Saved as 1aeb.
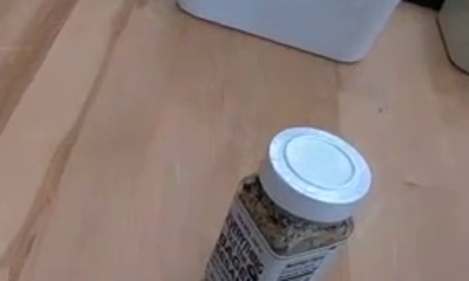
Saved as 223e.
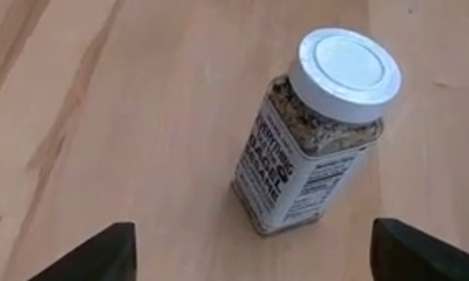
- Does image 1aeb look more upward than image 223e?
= yes
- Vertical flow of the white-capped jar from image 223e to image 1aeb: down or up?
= down
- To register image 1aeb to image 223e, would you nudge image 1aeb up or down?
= up
